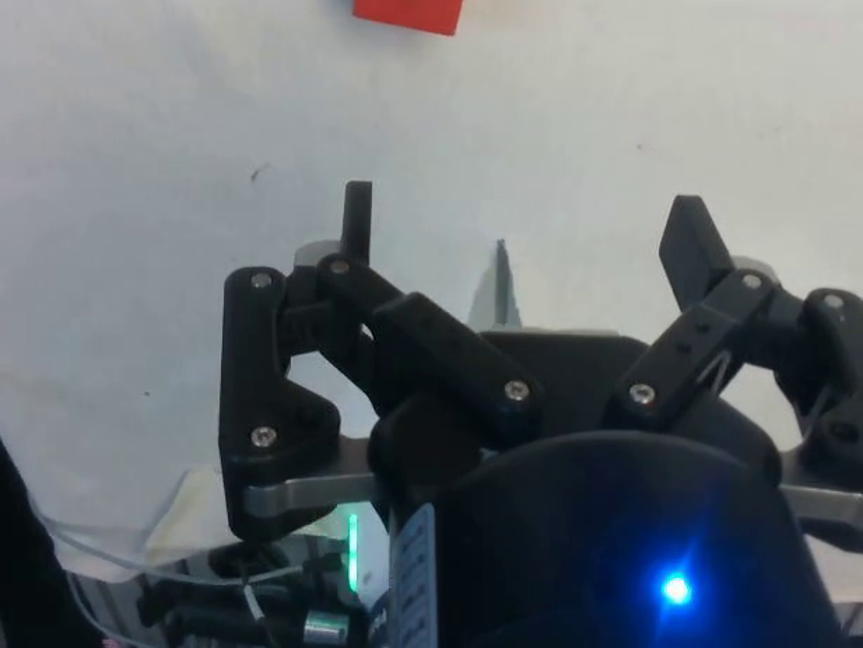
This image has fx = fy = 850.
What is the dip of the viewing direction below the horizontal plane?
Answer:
approx. 50 degrees
